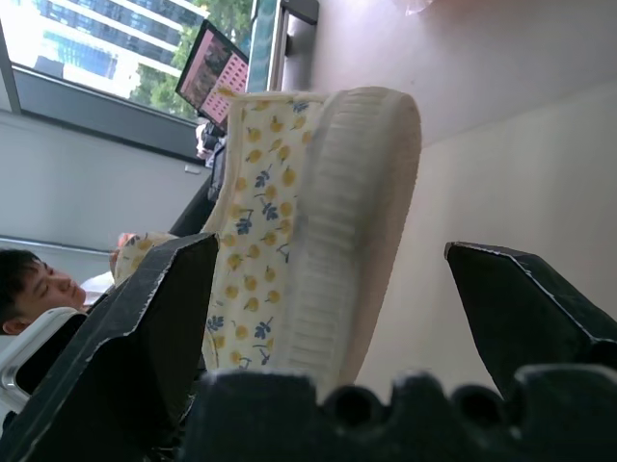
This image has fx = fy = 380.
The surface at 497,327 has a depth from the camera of 80 mm.
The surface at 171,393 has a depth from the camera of 67 mm.
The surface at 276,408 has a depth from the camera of 47 mm.
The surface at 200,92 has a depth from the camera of 1035 mm.
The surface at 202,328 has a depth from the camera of 90 mm.
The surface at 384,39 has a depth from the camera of 410 mm.
